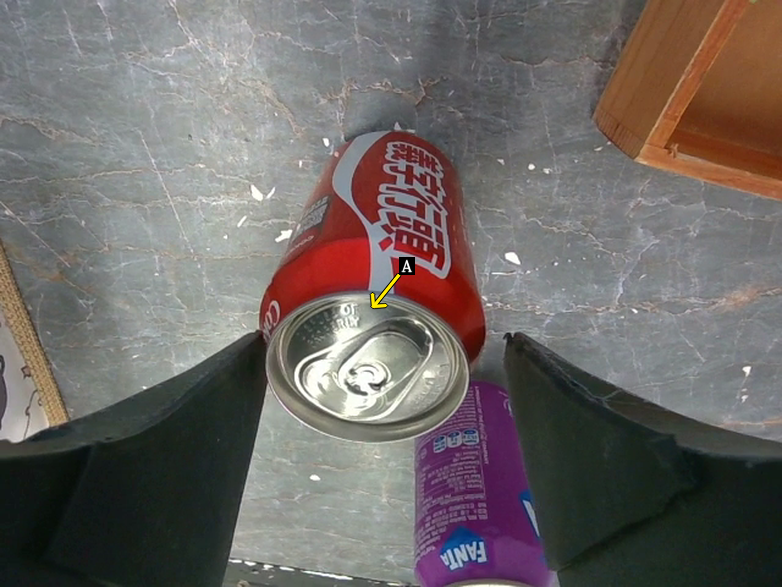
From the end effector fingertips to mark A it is 0.040 m.
